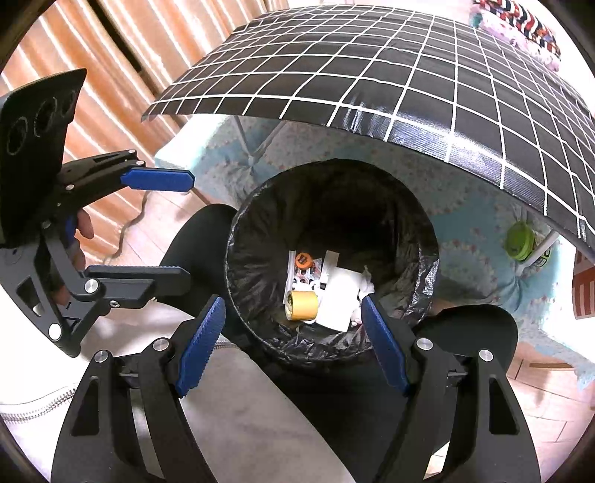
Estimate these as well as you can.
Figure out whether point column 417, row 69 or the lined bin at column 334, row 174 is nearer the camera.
Point column 417, row 69.
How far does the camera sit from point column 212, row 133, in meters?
Around 0.607 m.
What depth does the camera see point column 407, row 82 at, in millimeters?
Around 149 mm.
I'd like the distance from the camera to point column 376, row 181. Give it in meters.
Around 0.239 m.
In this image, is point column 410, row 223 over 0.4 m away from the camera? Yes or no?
No.
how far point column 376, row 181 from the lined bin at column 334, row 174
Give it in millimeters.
Around 56 mm.
